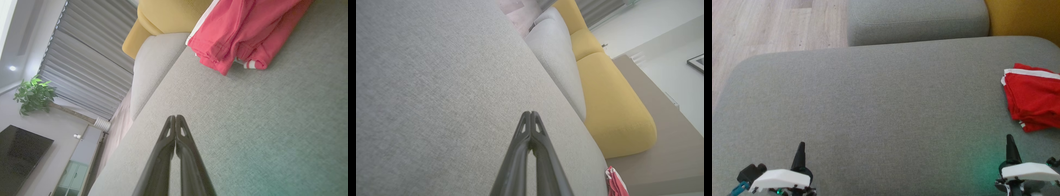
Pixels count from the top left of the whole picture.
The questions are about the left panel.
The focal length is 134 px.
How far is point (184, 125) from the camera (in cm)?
9.1
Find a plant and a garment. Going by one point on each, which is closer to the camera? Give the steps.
Plant: at (33, 93), depth ≈ 272.1 cm
Garment: at (245, 30), depth ≈ 14.2 cm
Compare the depths: 14.2 < 272.1
Closer: garment
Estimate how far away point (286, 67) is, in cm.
13.7
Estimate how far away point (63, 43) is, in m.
3.066
